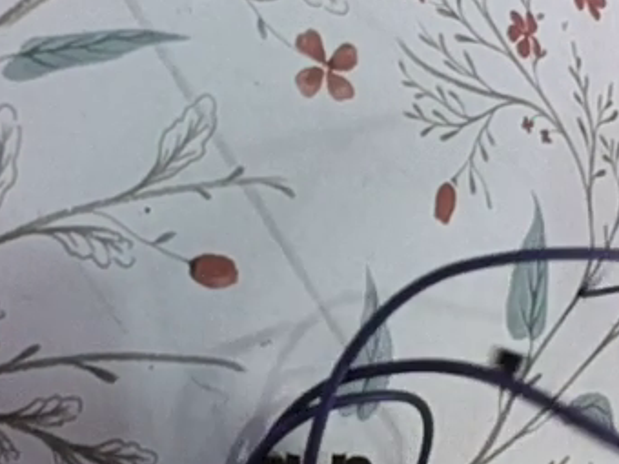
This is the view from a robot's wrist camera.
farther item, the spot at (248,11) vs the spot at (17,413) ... The spot at (248,11)
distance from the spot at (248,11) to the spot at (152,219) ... 40 mm
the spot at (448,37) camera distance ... 124 mm
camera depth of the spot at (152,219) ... 93 mm
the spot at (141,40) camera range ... 93 mm
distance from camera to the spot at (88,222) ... 89 mm
